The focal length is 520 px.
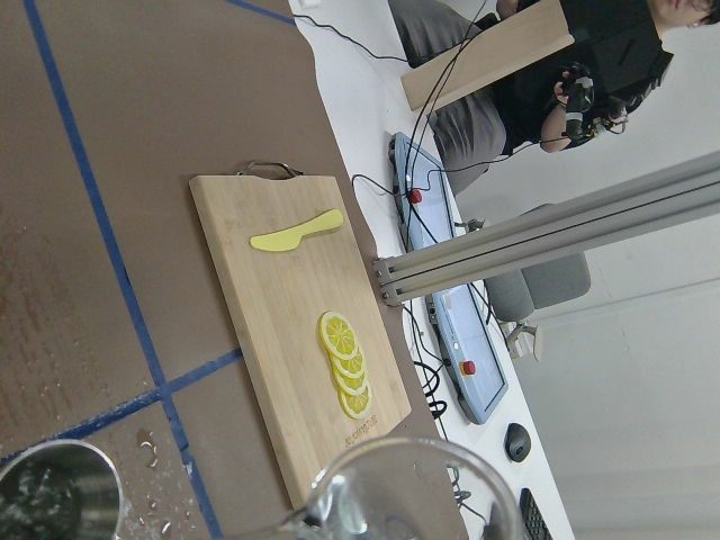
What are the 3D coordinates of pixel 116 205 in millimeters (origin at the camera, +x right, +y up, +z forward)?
(-202, 52, 430)

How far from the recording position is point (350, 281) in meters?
0.65

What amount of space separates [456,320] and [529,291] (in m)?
1.17

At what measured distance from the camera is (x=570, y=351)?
253.3 centimetres

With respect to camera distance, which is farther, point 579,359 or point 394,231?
point 579,359

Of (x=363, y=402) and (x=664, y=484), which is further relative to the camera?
(x=664, y=484)

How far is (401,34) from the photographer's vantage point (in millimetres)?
1453

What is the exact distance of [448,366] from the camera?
1.05 metres

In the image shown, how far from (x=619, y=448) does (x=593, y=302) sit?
73.5cm

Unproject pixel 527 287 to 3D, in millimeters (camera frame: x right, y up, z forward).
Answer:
(688, -80, 2163)

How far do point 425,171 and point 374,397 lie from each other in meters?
0.70

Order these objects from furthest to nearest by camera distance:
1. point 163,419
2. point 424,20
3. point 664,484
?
point 664,484, point 424,20, point 163,419

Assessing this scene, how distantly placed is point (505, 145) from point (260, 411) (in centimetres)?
139.9

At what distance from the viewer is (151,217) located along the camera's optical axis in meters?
0.46

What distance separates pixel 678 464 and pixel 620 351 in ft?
1.90

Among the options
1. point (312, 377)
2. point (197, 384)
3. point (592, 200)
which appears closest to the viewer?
point (197, 384)

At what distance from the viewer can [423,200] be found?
1.14m

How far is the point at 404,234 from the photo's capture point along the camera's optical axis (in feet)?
3.47

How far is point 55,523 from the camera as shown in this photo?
19.6 centimetres

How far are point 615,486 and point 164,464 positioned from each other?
107.28 inches

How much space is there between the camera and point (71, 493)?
19.7 centimetres

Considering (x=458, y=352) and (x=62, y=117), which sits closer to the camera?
(x=62, y=117)

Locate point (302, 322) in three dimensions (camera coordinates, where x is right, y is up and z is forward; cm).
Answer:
(-6.3, -5.8, 55.3)
